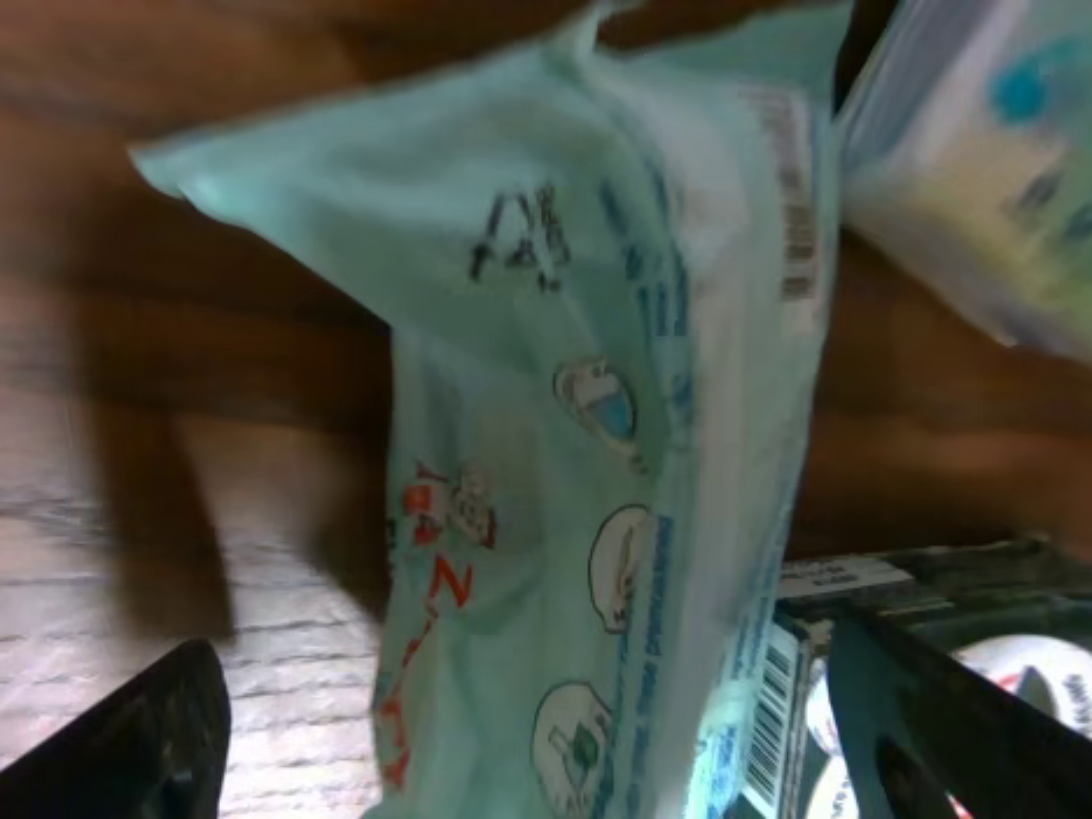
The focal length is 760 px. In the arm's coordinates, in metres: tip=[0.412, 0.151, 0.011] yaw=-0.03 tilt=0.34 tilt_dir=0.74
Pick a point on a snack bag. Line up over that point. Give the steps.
Snack bag: pixel (563, 199)
Going straight down, the gripper lands at: (475, 629)
Gap right in the image ≈ 0.004 m
Gap up in the image ≈ 0.059 m
Image right, in the arm's axes = (cos(yaw), sin(yaw)) = (cos(-0.03), sin(-0.03)) = (1.000, -0.030)
Image up, in the arm's axes = (-sin(yaw), cos(yaw)) = (0.030, 1.000)
Move = gap right × image right + gap up × image up = 0.004 × (1.000, -0.030) + 0.059 × (0.030, 1.000) = (0.006, 0.059) m
Goal = tip + move = (0.412, 0.151) + (0.006, 0.059) = (0.418, 0.210) m
Length of the move = √(0.006² + 0.059²) = 0.059 m
Already lined up (within 0.02 m)? 0.059 ≥ 0.02, so no
